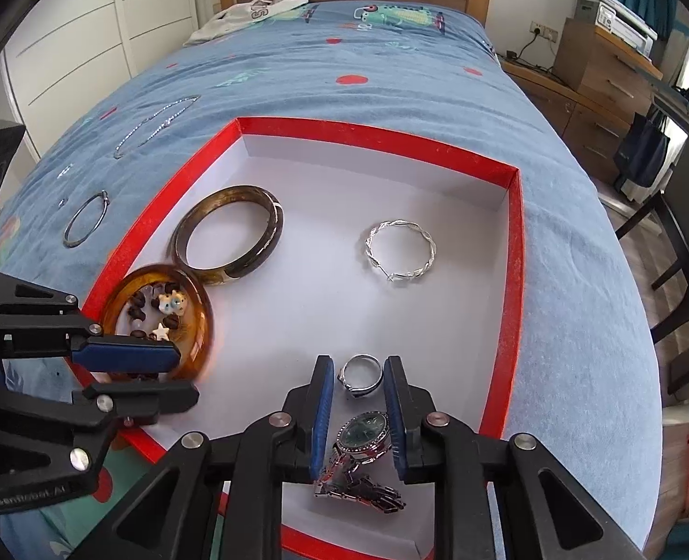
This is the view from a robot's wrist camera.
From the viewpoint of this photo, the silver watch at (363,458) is 94 mm away.
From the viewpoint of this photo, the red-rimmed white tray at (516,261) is 113 mm away.
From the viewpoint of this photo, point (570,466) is 84 mm away.
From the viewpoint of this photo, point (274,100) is 287 mm away.
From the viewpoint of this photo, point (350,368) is 124 mm away.
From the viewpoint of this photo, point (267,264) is 158 mm away.
